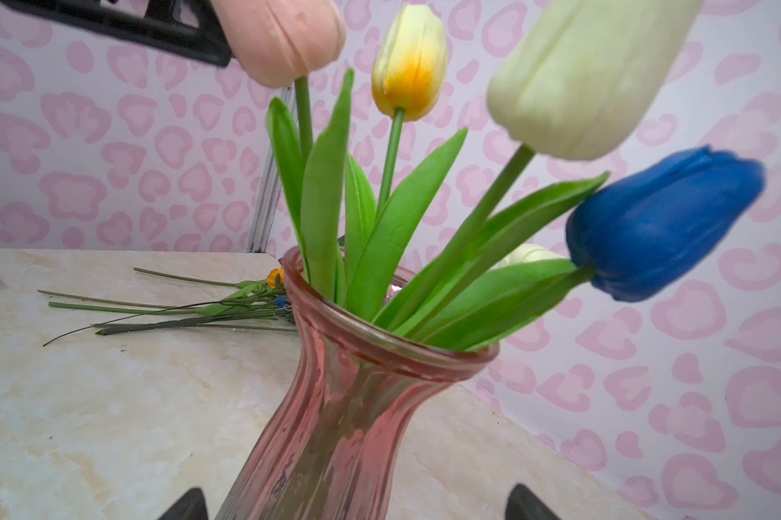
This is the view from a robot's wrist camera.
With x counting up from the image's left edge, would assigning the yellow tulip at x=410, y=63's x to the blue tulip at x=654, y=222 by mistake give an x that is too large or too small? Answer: too small
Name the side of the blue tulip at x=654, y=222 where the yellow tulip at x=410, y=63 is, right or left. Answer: left
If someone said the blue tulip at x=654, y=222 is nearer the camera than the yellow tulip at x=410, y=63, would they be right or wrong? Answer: right
